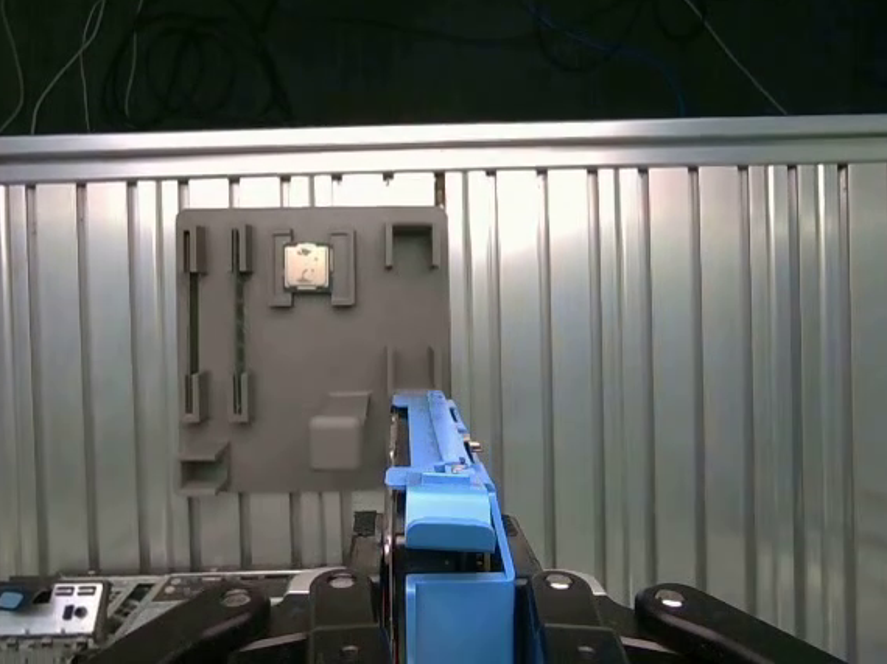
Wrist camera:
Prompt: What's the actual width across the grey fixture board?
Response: 203mm

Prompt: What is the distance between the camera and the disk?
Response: 134mm

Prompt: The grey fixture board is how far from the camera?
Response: 470mm

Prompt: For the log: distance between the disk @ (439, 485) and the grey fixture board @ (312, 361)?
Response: 344mm

